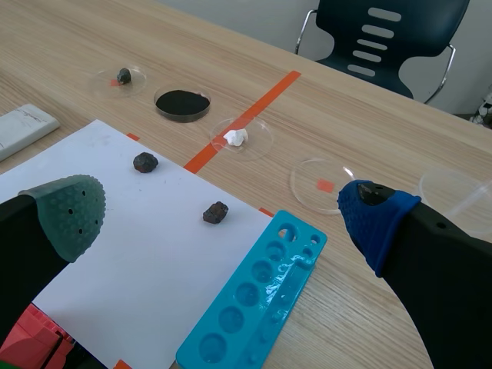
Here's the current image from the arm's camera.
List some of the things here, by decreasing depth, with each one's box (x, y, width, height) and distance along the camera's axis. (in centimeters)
black chair: [295, 0, 174, 104], 109.0 cm
clear petri dish: [88, 65, 59, 33], 49.4 cm
dark rock: [117, 68, 14, 17], 49.3 cm
black powder dish: [154, 87, 57, 36], 47.6 cm
clear petri dish: [209, 118, 65, 43], 44.5 cm
white crumpled piece: [224, 128, 24, 19], 42.6 cm
clear petri dish: [290, 158, 66, 56], 40.4 cm
dark rock: [133, 152, 25, 21], 37.4 cm
dark rock: [203, 201, 25, 23], 33.7 cm
white paper sheet: [0, 121, 270, 248], 32.9 cm
clear petri dish: [417, 169, 75, 67], 30.3 cm
red plastic part: [0, 304, 73, 65], 22.3 cm

